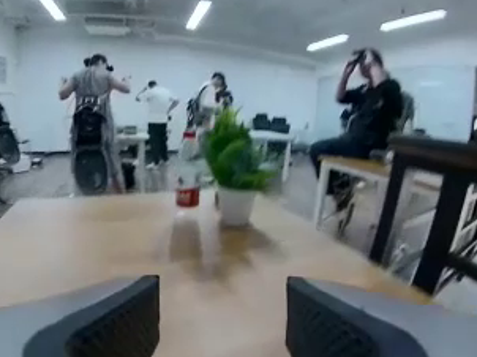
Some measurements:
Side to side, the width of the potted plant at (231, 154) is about 11.3 cm.
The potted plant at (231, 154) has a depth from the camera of 51.5 cm.
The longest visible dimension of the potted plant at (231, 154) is 25.6 cm.
